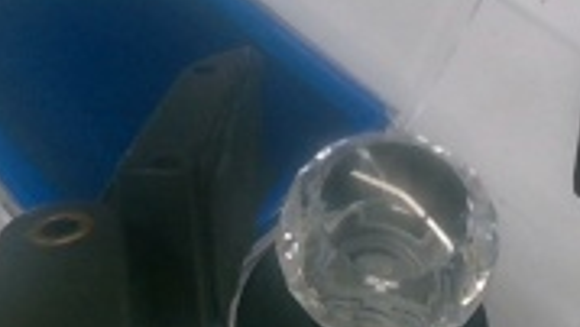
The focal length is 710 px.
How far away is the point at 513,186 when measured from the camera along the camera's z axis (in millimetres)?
192

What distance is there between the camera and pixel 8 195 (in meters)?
0.174

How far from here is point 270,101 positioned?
187 mm

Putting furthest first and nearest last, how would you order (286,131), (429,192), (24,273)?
(286,131) → (429,192) → (24,273)

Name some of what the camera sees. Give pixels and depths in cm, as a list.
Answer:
- stamp [383, 257]: 10.5 cm

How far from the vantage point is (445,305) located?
10.5 centimetres

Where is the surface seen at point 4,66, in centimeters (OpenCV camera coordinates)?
(-7.5, -2.6, 19.3)

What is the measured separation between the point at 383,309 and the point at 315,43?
124 mm

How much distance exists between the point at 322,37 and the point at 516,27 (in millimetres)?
65

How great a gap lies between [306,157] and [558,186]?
0.238 ft

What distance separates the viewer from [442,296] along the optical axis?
0.104 meters

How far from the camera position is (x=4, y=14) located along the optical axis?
203 mm

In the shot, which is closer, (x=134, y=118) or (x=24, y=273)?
(x=24, y=273)

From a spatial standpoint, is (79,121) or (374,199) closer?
(374,199)

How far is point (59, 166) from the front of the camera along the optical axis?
0.580 ft

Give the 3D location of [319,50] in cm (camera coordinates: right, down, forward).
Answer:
(0.8, -3.2, 19.7)

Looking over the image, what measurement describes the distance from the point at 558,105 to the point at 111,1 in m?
0.136

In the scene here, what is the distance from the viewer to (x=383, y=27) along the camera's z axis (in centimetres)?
21.3
